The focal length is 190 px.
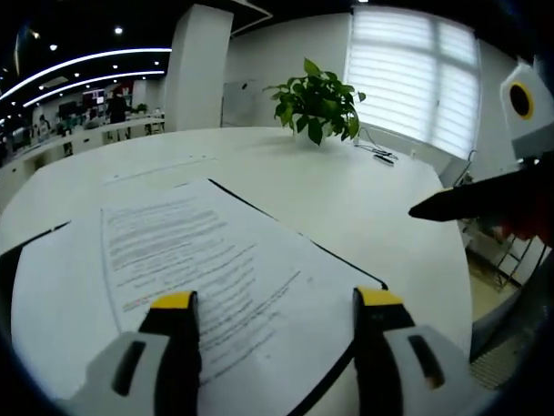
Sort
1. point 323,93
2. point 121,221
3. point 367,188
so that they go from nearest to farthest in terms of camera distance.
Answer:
1. point 121,221
2. point 367,188
3. point 323,93

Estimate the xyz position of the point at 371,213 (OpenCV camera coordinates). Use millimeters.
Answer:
(154, 10, 285)

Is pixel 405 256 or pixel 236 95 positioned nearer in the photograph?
pixel 405 256

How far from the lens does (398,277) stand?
0.537ft

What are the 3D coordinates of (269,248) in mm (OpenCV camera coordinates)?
(-7, 37, 176)

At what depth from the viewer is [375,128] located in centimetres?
187.0

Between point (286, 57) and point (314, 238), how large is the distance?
10.291 feet

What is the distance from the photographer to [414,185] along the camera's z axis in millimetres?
496

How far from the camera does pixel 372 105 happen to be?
5.926 feet

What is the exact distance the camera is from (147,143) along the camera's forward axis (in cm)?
58.5

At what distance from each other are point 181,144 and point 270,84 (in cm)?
270.5

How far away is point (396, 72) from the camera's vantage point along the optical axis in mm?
1448

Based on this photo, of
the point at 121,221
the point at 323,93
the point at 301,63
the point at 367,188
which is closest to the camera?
the point at 121,221

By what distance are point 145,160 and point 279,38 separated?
324.5 centimetres

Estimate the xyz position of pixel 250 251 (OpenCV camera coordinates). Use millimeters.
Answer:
(-24, 40, 169)

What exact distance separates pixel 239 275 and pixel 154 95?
744.1 cm

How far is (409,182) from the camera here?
51.6cm

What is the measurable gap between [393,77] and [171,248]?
248.8 cm

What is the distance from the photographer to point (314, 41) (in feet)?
6.289

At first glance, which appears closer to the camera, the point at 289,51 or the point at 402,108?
the point at 402,108

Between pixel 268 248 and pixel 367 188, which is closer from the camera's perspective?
pixel 268 248

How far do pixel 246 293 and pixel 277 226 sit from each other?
93 millimetres

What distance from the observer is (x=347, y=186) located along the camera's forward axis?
382mm
